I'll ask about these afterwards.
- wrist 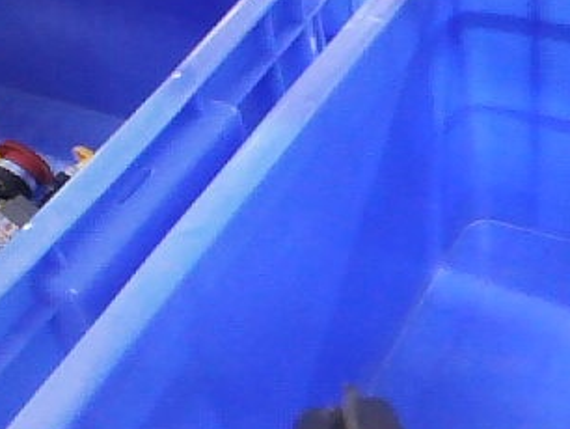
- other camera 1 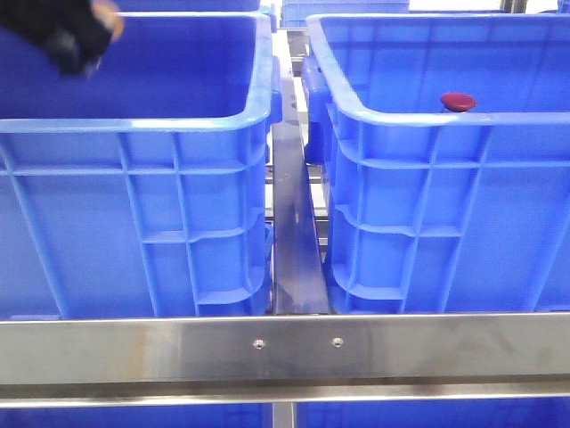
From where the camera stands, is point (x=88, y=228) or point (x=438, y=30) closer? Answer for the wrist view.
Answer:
Point (x=88, y=228).
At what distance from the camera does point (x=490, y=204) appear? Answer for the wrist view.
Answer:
17.9 inches from the camera.
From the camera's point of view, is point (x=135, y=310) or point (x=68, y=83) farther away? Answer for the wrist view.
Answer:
That's point (x=68, y=83).
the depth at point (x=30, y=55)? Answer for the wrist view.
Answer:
That's 23.3 inches.
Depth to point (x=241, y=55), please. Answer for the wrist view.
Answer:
I'd estimate 14.2 inches.
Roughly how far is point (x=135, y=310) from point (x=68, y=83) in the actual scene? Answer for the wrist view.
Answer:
It's about 14.1 inches.
